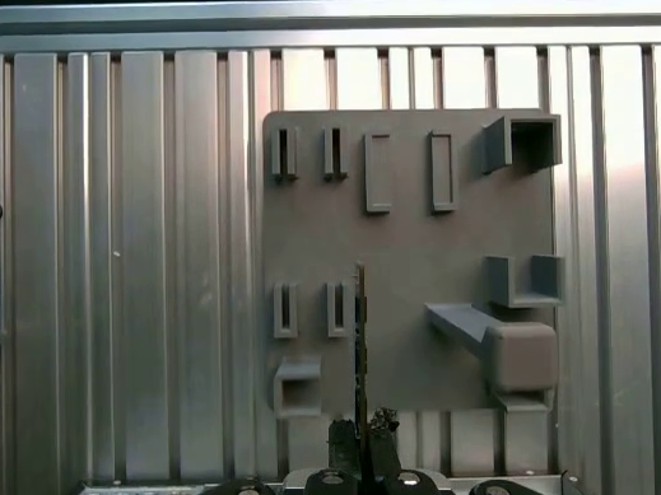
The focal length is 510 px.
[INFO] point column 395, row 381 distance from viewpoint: 366 mm
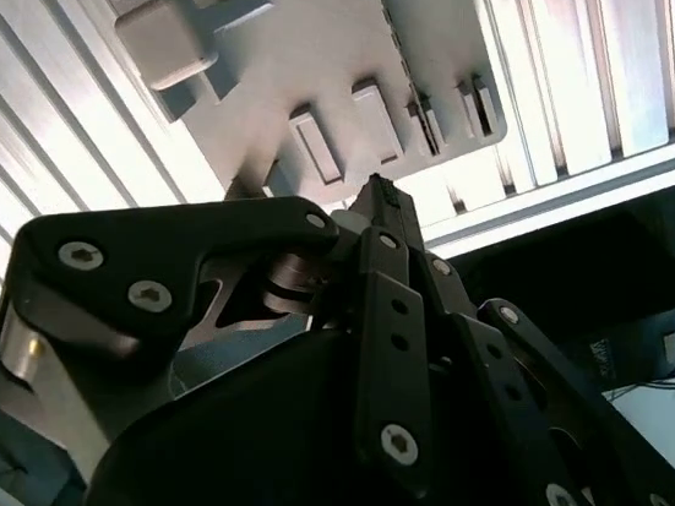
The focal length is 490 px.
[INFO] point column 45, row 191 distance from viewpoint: 388 mm
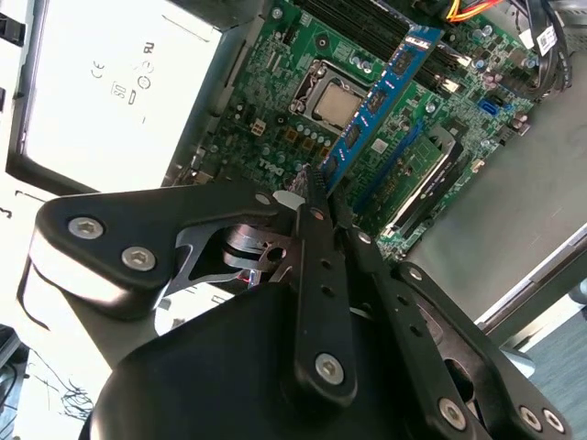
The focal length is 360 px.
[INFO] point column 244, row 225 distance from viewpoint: 115 mm
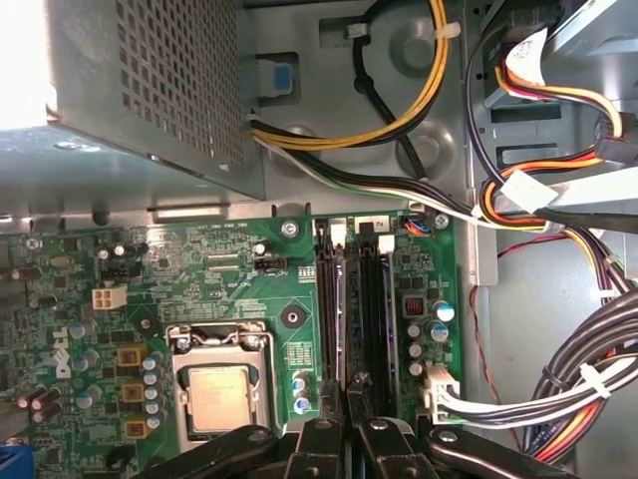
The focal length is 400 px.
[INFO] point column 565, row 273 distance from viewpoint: 202 mm
